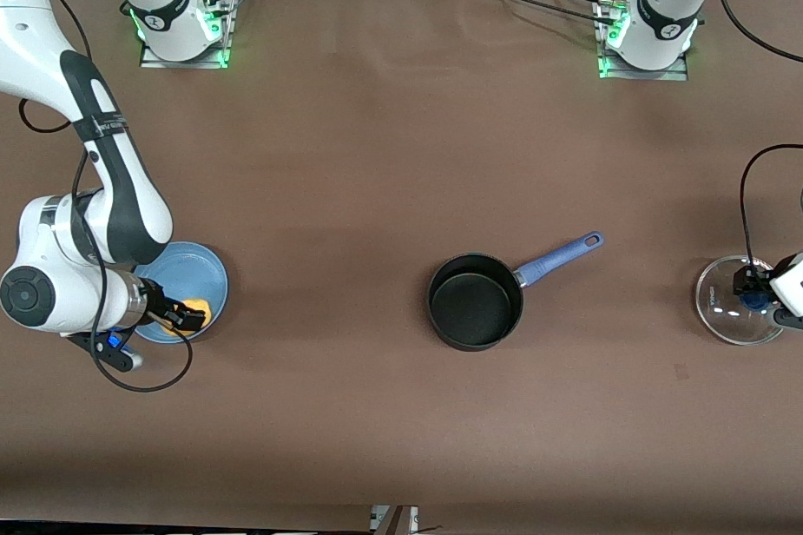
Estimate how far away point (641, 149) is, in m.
1.185
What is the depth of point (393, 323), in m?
1.067
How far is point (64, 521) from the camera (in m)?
0.964
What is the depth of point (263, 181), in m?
1.167
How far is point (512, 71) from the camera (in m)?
1.251
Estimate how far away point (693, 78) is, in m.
1.243
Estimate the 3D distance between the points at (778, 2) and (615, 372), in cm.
97.1
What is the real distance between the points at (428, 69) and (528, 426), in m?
0.770
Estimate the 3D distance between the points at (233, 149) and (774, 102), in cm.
116.7
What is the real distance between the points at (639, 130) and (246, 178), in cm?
83.3
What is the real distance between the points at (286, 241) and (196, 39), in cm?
50.8
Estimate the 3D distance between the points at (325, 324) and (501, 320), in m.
0.331
